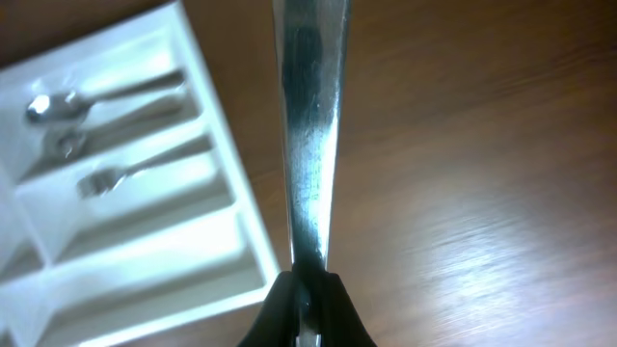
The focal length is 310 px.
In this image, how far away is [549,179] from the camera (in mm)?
386

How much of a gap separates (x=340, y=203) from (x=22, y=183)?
0.395m

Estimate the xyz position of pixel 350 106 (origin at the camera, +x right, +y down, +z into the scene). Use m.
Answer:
(0.055, -0.080, 0.382)

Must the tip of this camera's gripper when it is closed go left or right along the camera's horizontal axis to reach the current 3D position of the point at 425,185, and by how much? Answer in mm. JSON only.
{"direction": "right", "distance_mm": 150}

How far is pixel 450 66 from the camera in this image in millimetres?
373

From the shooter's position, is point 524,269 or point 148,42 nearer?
point 148,42

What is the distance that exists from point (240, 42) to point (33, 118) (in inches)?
10.59

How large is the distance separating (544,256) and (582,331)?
11.5cm

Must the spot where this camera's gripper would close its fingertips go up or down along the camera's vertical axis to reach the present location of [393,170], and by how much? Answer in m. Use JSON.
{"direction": "up", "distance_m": 0.038}

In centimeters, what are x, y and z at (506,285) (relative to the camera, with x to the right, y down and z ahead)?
(26.2, 14.8, 40.4)

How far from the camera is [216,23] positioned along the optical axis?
14.74 inches

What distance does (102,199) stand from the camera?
1.311 feet

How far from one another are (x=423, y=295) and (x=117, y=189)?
420 millimetres

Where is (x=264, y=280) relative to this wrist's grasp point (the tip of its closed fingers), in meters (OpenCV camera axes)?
(-0.052, 0.104, 0.306)

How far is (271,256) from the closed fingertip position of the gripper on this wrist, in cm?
32.1

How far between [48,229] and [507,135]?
0.589 metres

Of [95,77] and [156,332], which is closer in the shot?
[95,77]

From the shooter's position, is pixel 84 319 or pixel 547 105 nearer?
pixel 547 105

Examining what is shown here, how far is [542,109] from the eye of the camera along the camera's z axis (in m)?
0.376

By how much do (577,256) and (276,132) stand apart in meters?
0.416

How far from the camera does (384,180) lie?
0.391m

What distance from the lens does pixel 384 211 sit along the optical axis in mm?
396

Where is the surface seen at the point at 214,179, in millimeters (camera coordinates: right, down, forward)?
(-115, 9, 393)

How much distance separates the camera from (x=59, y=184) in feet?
1.288

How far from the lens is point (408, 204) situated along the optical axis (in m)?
0.394
